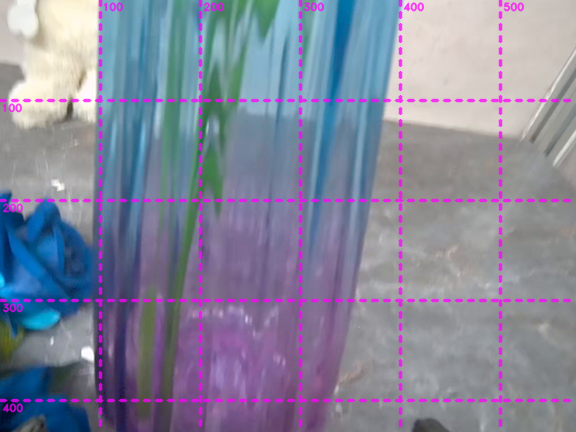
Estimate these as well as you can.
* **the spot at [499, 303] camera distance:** 0.263 m.
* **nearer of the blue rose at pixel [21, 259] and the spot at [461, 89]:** The blue rose at pixel [21, 259].
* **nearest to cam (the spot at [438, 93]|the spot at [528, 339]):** The spot at [528, 339].
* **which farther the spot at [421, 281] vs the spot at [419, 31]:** The spot at [419, 31].
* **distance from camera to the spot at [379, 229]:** 0.299 m.
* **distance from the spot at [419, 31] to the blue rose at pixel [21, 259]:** 0.448 m.
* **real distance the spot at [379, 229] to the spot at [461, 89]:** 0.275 m.
